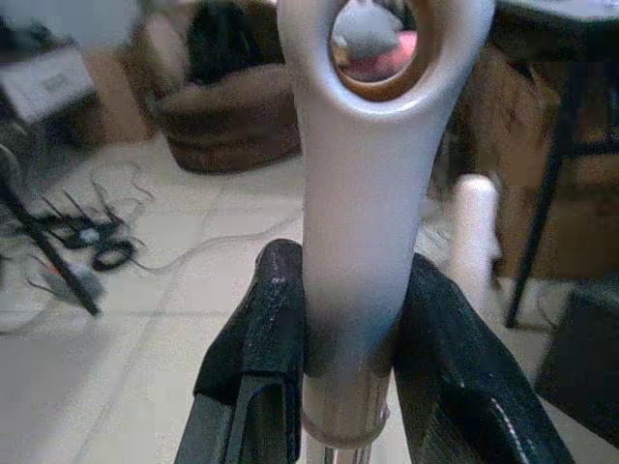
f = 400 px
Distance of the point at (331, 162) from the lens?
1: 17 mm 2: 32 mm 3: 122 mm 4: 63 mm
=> 4: 63 mm
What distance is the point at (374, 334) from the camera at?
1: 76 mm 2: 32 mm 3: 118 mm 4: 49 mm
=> 1: 76 mm
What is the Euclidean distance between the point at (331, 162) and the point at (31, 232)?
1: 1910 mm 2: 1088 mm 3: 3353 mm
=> 2: 1088 mm
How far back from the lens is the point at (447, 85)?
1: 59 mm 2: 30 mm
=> 1: 59 mm
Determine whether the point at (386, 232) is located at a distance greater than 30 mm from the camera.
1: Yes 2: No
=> 1: Yes
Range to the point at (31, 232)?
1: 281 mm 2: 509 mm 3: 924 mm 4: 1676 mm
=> 3: 924 mm
